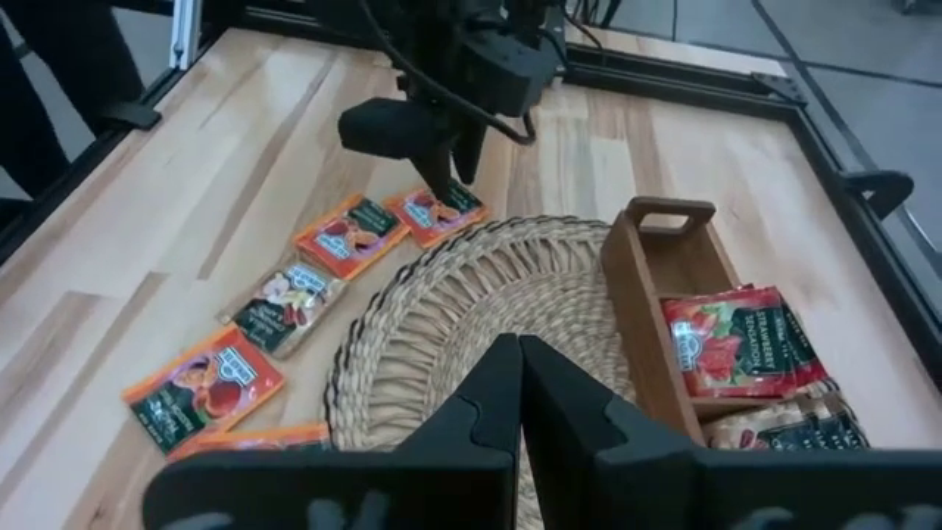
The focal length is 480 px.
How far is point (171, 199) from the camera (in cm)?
40.1
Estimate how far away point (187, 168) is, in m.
0.425
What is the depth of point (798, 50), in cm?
281.6
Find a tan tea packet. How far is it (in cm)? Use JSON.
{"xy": [275, 311], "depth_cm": 34.4}
